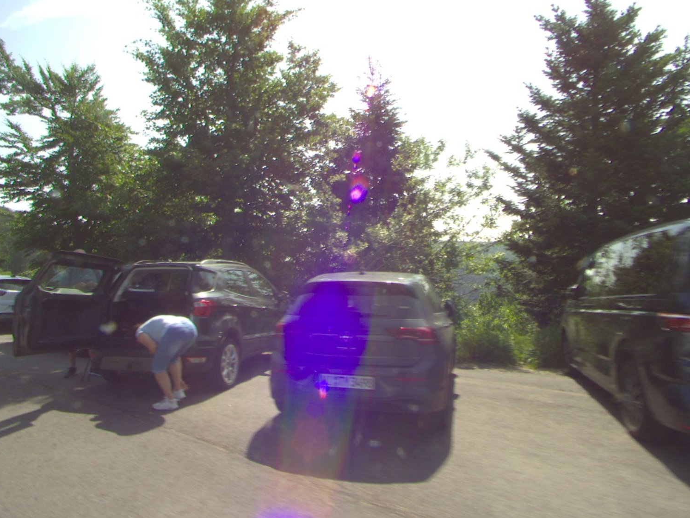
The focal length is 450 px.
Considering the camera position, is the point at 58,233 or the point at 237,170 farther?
the point at 58,233

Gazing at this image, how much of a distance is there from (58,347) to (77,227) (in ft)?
47.5

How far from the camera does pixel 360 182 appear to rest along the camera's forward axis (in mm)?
15317

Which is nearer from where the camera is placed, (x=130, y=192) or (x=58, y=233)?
(x=130, y=192)

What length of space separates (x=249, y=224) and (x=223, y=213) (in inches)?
31.7

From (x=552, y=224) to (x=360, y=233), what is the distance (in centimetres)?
600

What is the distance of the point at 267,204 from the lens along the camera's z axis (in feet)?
40.8

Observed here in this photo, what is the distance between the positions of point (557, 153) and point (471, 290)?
4.39m

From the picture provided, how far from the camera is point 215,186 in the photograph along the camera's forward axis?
10180 mm

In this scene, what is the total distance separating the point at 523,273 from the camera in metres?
12.3

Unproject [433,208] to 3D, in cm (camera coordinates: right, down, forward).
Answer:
(231, -128, 1188)

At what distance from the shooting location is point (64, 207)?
1488 cm

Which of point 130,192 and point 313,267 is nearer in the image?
point 130,192

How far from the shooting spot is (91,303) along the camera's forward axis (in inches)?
208

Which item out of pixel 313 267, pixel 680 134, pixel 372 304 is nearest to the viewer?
pixel 372 304

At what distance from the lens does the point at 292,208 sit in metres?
13.3

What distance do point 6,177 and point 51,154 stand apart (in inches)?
96.9

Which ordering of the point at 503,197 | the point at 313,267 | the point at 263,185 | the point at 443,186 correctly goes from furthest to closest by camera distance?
the point at 313,267, the point at 443,186, the point at 263,185, the point at 503,197

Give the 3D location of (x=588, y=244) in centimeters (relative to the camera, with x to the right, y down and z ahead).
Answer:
(541, -31, 1018)

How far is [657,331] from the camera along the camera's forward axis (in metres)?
3.73

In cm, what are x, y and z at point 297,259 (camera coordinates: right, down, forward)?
(-164, 1, 1547)

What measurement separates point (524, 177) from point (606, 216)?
119 inches

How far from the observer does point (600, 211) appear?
10.7 metres
